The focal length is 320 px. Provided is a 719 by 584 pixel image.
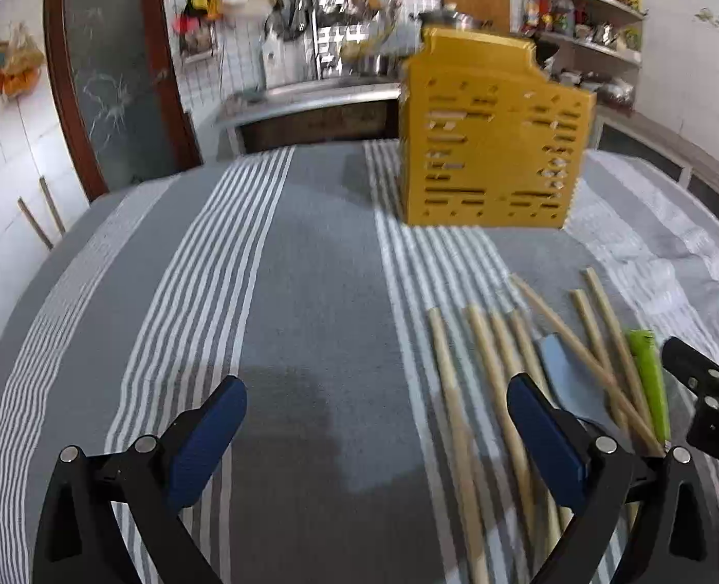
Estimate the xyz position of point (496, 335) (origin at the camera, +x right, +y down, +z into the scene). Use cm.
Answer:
(7.8, 2.5, 16.8)

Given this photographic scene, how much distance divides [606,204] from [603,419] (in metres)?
0.27

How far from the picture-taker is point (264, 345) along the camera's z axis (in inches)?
6.92

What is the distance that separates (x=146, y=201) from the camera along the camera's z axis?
1.106ft

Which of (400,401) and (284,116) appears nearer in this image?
(400,401)

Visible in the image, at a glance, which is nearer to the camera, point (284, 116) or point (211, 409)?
point (211, 409)

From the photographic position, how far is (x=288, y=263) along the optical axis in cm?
22.5

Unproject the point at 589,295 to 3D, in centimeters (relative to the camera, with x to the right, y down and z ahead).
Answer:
(16.2, 0.3, 18.2)

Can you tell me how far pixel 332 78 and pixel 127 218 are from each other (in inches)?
41.76

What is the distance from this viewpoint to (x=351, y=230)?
0.25m

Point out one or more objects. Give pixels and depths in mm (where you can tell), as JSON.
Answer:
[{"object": "green handle", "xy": [648, 374]}, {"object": "yellow slotted holder", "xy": [494, 137], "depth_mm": 197}, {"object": "pale blue utensil", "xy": [560, 361], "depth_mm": 147}, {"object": "grey striped cloth", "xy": [298, 297], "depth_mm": 202}]

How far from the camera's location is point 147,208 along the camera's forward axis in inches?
12.67

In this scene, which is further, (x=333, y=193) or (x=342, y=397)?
(x=333, y=193)

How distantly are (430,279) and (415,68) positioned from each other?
0.14 meters

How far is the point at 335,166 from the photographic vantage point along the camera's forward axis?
337mm

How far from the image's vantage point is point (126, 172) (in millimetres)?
1119

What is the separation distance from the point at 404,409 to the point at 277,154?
1.142 ft

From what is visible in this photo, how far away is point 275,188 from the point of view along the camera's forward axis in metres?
0.31
